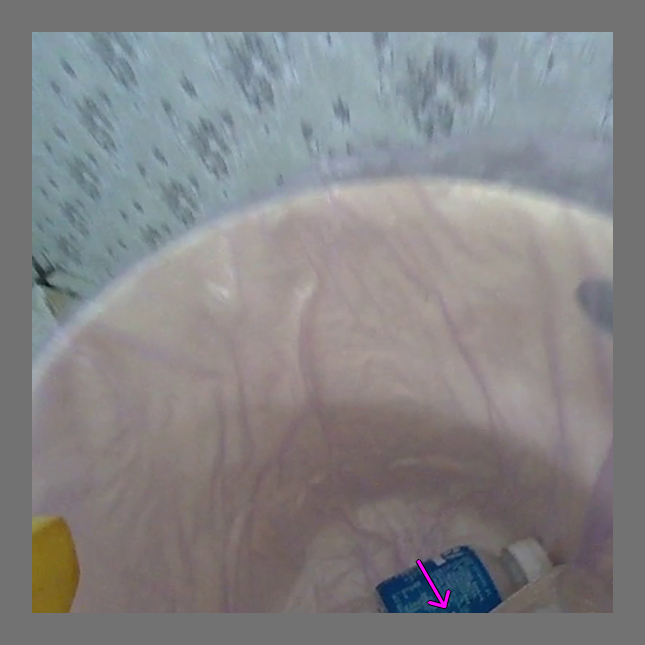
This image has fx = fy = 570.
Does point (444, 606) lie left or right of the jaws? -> right
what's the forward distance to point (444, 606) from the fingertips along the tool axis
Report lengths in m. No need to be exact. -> 0.17 m
